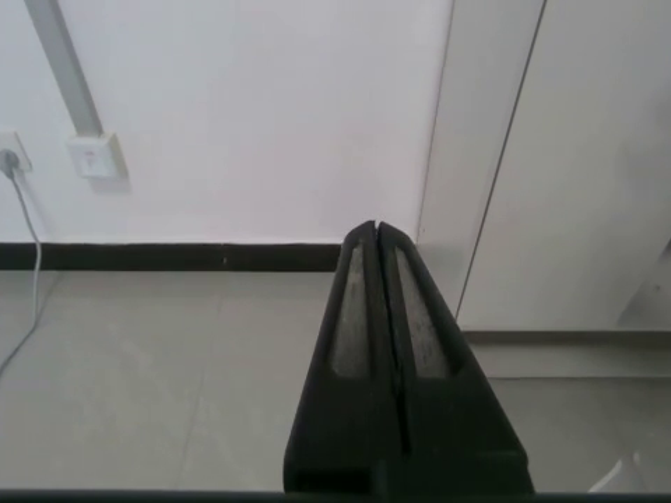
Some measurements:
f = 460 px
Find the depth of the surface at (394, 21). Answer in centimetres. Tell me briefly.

Approximately 58 centimeters.

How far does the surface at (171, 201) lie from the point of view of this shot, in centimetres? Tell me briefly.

Depth: 74 centimeters.

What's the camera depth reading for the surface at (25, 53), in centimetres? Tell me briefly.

Depth: 59 centimeters.

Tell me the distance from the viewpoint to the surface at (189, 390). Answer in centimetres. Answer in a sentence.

It's 66 centimeters away.

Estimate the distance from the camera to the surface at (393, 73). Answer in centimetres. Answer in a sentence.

The depth is 62 centimeters.

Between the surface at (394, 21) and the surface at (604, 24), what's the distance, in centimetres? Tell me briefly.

About 29 centimeters apart.

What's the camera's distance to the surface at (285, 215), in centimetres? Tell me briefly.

About 76 centimeters from the camera.

